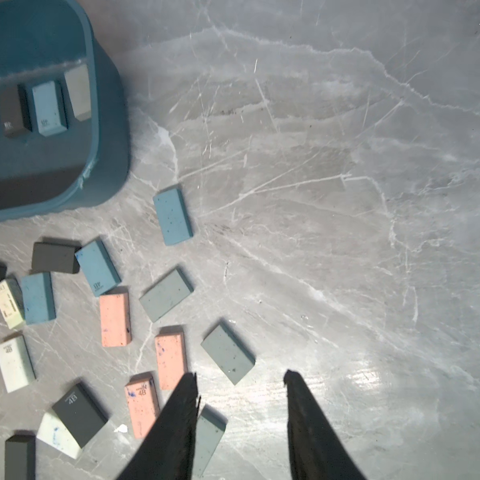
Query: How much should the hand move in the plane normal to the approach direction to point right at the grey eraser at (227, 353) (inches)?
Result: Left: 0.6 in, down: 4.1 in
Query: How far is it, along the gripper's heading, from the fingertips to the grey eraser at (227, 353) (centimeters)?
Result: 10.4 cm
